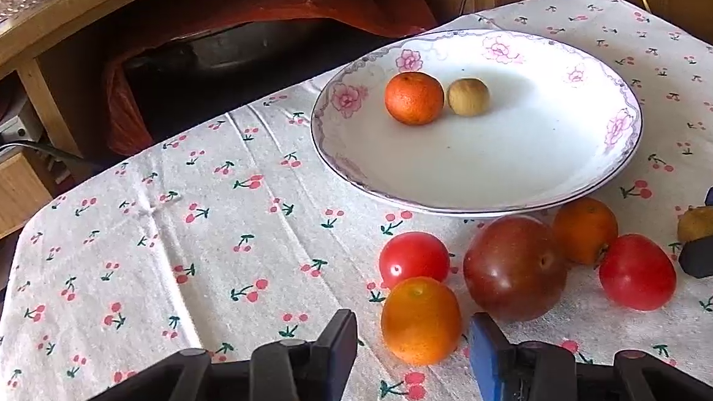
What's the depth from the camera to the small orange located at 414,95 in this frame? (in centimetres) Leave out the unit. 25.4
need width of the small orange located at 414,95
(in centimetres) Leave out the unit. 3.4
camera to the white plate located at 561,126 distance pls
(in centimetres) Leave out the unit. 25.6
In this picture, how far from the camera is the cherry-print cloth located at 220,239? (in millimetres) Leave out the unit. 223
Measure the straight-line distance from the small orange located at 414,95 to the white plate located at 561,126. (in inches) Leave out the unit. 3.5
